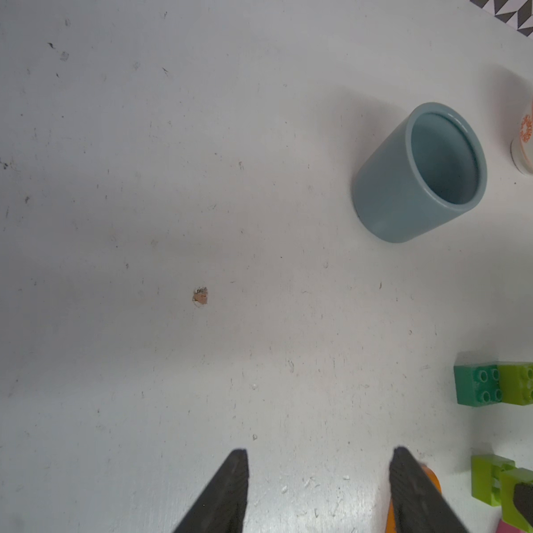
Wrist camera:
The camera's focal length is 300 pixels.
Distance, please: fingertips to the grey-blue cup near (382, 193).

18.3 cm

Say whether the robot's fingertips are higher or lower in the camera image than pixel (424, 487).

higher

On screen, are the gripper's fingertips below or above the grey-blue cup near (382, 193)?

below

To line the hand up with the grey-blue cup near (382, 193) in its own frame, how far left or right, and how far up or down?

5.9 cm right and 4.5 cm up

